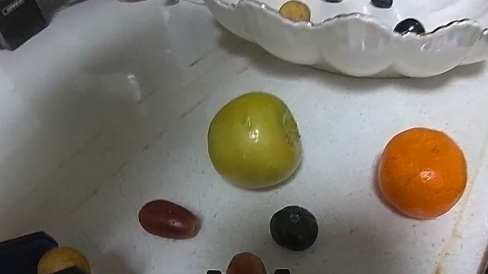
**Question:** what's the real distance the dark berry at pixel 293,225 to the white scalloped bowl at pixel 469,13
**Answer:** 10.9 inches.

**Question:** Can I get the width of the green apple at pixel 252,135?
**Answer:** 1.8 inches.

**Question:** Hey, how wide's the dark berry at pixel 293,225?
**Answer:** 0.9 inches.

